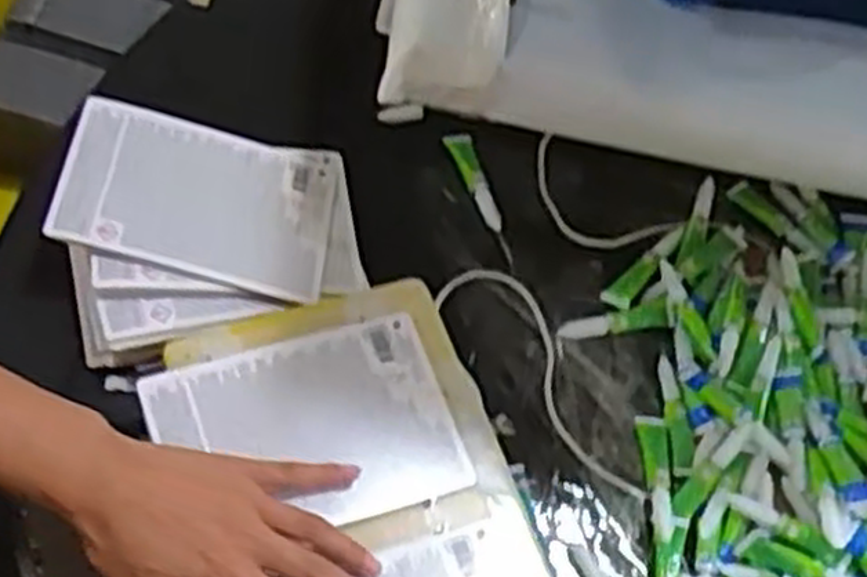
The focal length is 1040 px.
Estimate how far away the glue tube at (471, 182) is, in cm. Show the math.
Edges: (451, 134), (501, 231)
Physical size ≈ 7.6 cm
Size in pixels = √((501 − 451)² + (231 − 134)²) = 109 px
Depth = focal length × physical size ÷ size in pixels = 1040 × 7.6 ÷ 109 = 72.5 cm
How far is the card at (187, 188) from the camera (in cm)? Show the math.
Edges: (62, 165), (328, 234)
Physical size ≈ 17.4 cm
Size in pixels = √((328 − 62)² + (234 − 165)²) = 275 px
Depth = focal length × physical size ÷ size in pixels = 1040 × 17.4 ÷ 275 = 65.8 cm
